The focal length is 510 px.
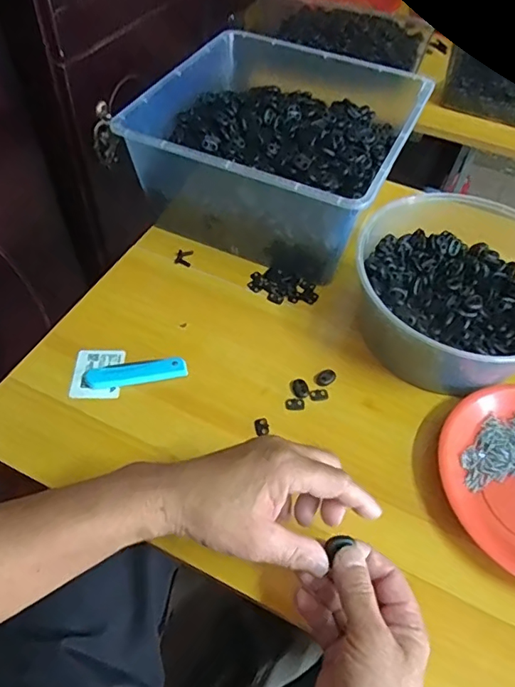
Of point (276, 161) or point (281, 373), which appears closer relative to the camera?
point (281, 373)

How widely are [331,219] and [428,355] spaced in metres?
0.18

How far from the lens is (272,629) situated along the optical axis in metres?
0.80

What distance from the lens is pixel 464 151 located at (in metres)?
1.21

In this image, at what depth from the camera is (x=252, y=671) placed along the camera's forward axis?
2.542 feet

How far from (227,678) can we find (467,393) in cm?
58.9

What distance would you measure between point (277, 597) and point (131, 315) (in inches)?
13.01

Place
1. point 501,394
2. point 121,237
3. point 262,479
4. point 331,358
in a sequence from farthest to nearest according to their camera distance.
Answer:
point 121,237 → point 331,358 → point 501,394 → point 262,479

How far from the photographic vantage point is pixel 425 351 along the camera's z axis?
0.48m

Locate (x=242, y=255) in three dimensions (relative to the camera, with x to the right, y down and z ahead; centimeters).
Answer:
(-1.9, -11.2, 65.6)

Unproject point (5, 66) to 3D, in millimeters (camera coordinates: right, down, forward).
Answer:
(-264, -290, 539)

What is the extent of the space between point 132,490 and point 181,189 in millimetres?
414

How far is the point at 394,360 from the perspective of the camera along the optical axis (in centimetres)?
50.8

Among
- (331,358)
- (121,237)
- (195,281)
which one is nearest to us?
(331,358)

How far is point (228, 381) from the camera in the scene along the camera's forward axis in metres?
0.54

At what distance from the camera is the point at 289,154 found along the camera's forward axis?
2.066 feet

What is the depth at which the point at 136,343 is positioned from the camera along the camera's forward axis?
56.0 cm

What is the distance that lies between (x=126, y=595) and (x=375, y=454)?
261mm

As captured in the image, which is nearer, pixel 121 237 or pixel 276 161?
pixel 276 161

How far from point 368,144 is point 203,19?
363 millimetres

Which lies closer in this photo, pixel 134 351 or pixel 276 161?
pixel 134 351

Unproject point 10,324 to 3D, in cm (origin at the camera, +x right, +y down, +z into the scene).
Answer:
(-31.6, -2.4, 65.9)

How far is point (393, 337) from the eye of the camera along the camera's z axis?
1.619 feet
